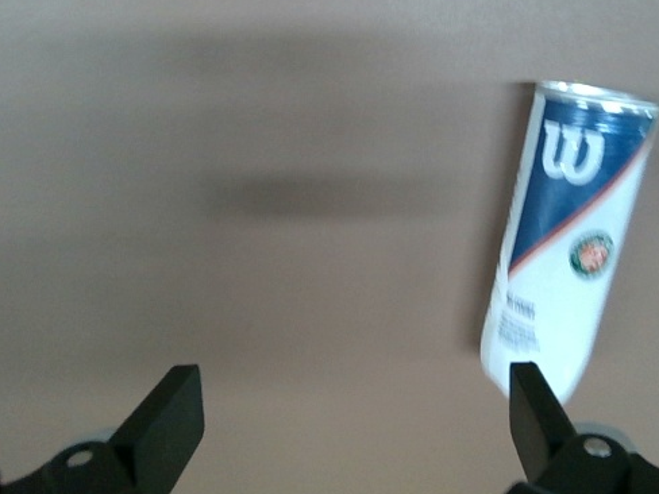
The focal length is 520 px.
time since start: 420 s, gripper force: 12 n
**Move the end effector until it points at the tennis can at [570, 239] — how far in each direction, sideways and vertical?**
right: 119 millimeters / up: 8 millimeters

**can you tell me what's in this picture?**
a can with a big w logo sits on a plain beige-grey surface, with two dark gripper fingers showing at the bottom edge.

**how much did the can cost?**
i can't tell the price from the photo.

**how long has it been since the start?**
420 seconds

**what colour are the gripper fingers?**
they're black.

